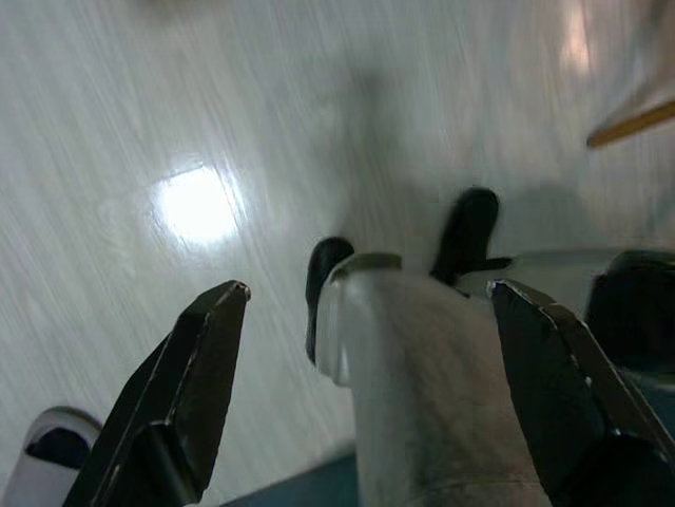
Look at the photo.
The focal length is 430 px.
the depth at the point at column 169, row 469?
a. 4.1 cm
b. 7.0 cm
b.
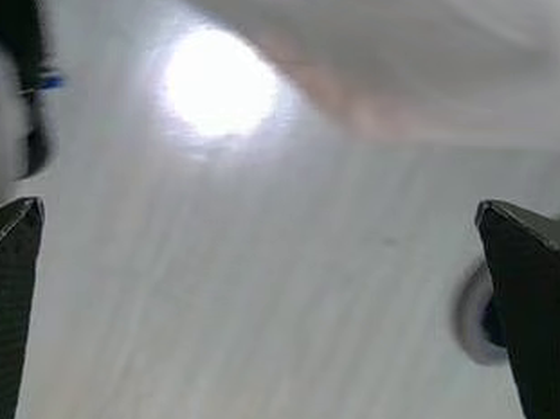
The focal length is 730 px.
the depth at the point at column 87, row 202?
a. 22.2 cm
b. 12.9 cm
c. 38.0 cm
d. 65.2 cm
d.
